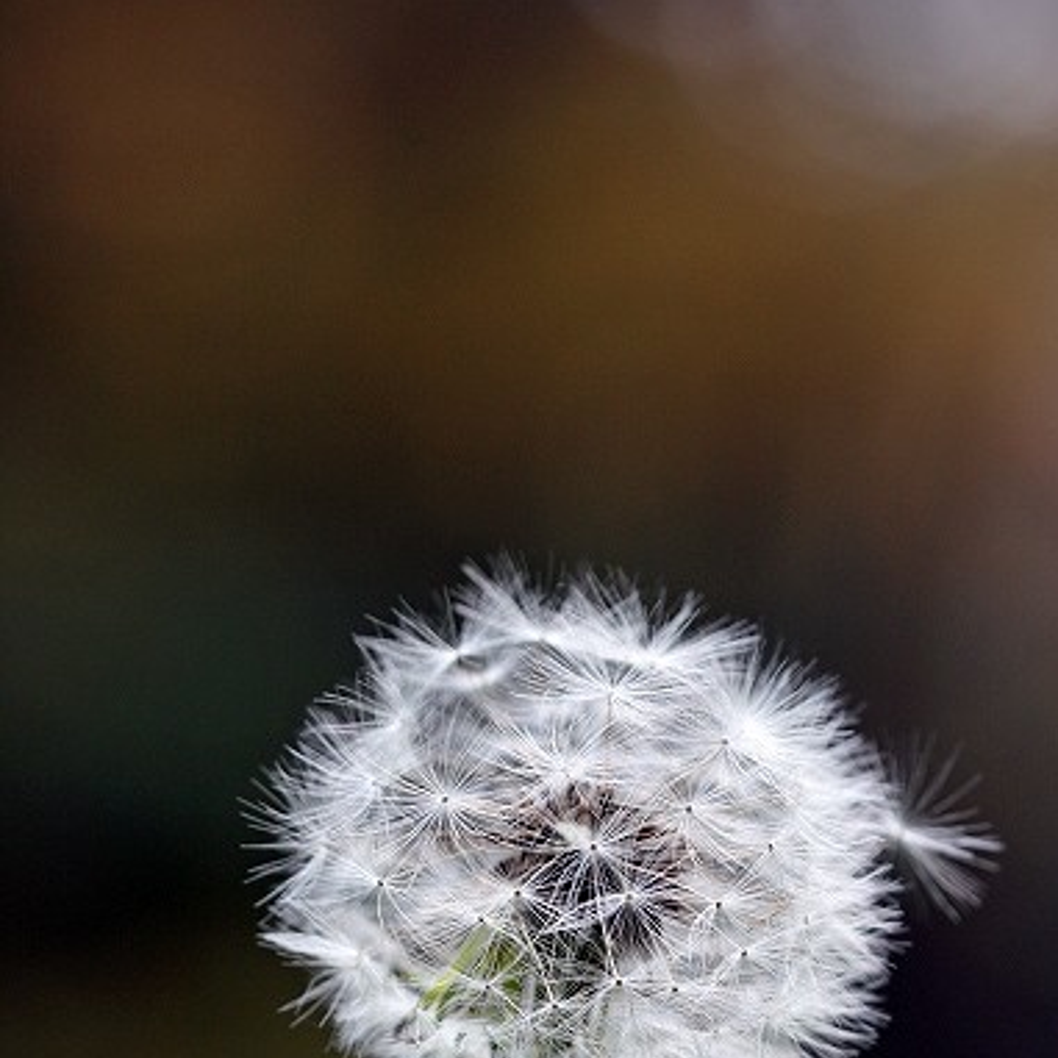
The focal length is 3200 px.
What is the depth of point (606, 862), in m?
0.20
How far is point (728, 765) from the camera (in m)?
0.22
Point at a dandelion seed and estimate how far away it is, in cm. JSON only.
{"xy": [601, 865], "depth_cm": 20.3}
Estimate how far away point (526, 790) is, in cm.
20.8
